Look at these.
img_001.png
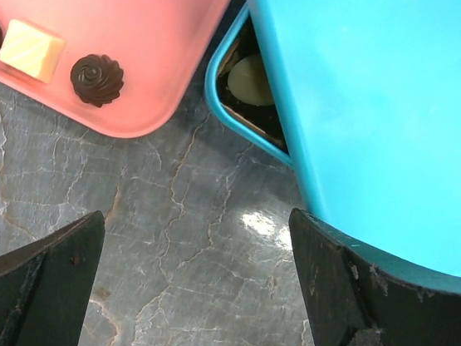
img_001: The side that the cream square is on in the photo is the left.
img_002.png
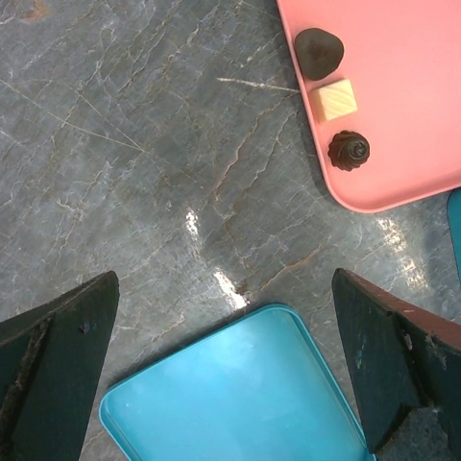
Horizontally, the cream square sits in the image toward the right.
